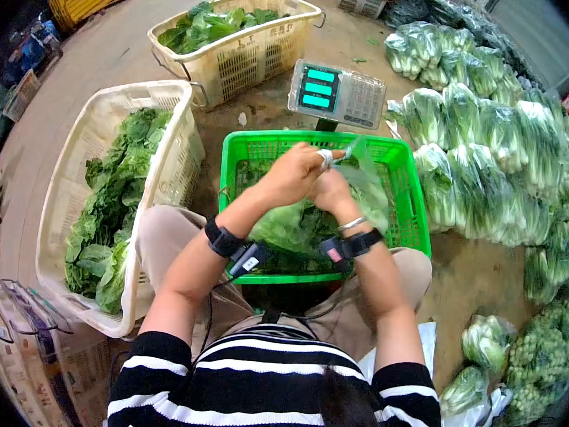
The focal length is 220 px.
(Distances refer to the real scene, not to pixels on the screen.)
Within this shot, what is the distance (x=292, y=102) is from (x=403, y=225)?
1.722 ft

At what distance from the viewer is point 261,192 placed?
288mm

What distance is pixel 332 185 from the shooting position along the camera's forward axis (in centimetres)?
37.4

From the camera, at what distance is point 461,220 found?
0.626 meters

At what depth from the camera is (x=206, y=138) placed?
852 mm

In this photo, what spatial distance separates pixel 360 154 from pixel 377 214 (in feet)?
0.488

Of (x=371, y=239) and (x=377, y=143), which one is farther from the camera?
(x=377, y=143)

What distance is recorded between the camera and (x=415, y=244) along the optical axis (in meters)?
0.603

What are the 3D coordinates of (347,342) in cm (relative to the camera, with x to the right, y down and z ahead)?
(12.6, 26.4, 37.7)

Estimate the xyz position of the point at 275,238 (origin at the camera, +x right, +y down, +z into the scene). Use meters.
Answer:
(-0.020, 0.056, 0.487)

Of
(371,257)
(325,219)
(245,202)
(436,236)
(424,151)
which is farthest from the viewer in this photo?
(436,236)

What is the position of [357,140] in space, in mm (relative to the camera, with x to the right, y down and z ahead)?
(160, -161, 444)

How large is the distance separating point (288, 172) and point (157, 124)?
1.750 ft

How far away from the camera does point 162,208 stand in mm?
358

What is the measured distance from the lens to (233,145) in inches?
23.44

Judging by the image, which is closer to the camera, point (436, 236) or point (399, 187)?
point (399, 187)

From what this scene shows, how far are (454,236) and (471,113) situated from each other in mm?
611

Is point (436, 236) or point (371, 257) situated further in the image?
point (436, 236)

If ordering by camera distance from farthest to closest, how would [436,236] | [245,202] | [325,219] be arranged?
1. [436,236]
2. [325,219]
3. [245,202]

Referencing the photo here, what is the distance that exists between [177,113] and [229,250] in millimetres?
381

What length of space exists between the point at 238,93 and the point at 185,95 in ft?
1.538

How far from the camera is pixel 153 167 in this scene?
1.360 feet

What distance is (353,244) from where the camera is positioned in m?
0.347
